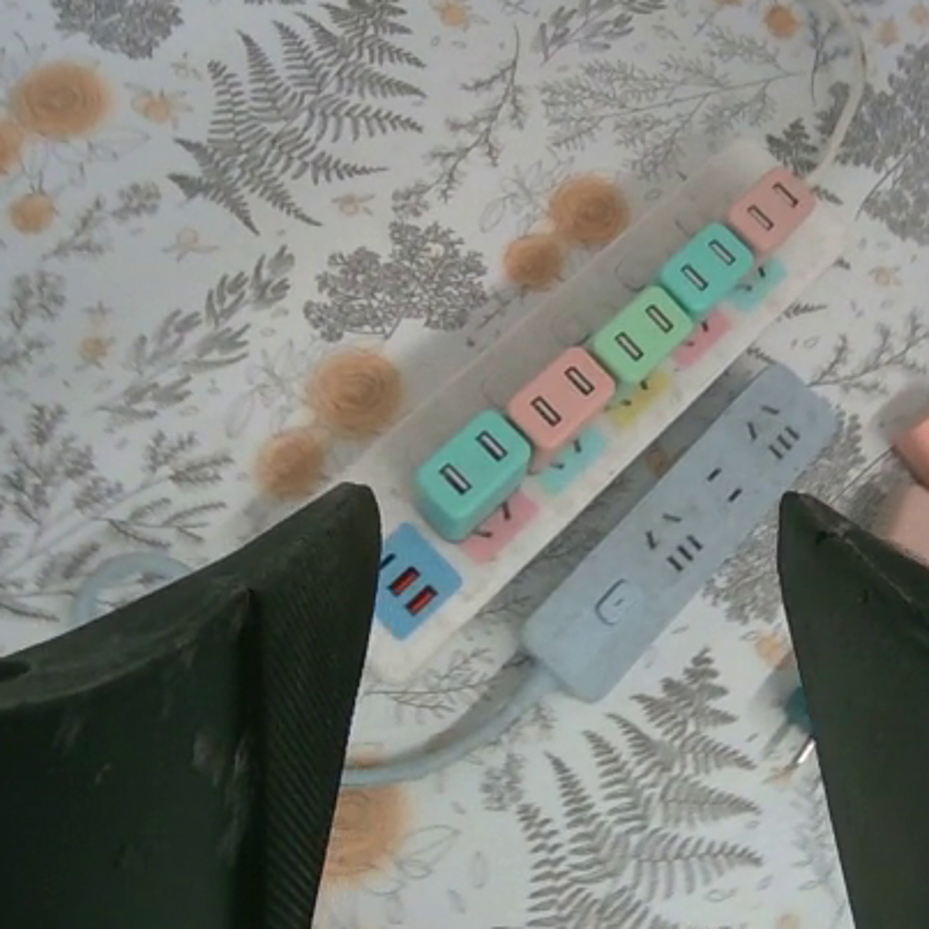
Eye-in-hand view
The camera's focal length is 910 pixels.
Seen from the wrist camera, is moving the power strip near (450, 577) toward the socket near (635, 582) a move to the right or to the left?
[1] right
[2] left
1
Does a forward translation of 20cm carry the gripper's fingertips past the point level with the power strip?
[1] No
[2] Yes
2
Would moving the gripper ahead by 4cm carry its fingertips past the socket?
[1] No
[2] Yes
1
